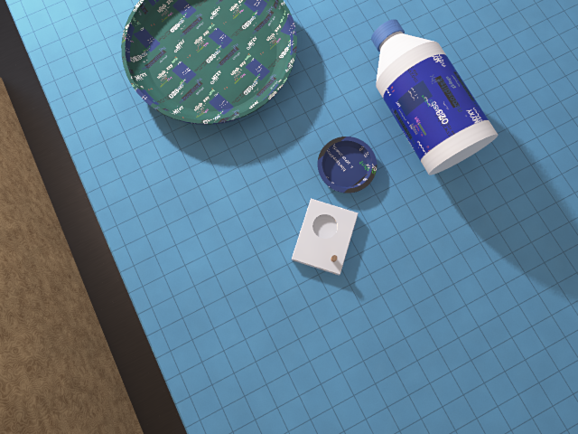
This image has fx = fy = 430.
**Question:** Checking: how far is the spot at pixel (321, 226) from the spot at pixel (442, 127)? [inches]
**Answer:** 5.5 inches.

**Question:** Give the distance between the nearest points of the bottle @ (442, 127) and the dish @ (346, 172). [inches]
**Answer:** 1.3 inches.

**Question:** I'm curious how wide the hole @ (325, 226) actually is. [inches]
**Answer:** 0.9 inches.

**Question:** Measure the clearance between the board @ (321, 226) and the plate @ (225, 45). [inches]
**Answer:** 4.0 inches.

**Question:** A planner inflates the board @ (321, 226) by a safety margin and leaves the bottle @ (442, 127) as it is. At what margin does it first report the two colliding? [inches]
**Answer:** 3.0 inches.

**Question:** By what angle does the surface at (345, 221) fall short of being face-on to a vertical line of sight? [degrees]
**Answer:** 0°.

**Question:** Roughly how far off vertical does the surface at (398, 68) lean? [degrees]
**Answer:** 50°.

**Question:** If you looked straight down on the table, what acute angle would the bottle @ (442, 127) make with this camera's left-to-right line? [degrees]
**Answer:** 63°.

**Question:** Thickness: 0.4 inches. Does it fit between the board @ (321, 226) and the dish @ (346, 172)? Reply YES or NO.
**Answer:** YES.

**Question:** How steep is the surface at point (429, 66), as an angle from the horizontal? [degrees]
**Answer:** 1°.

